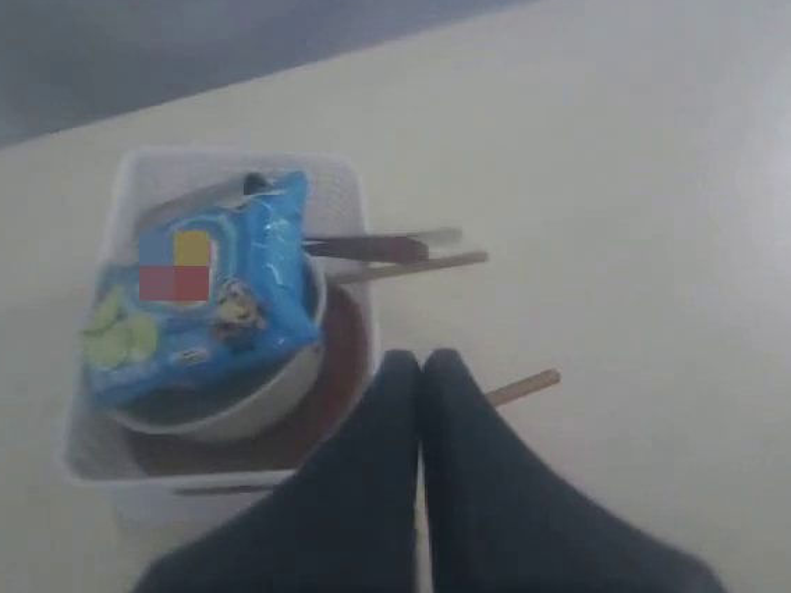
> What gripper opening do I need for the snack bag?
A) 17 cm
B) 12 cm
B
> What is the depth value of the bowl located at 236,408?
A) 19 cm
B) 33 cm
B
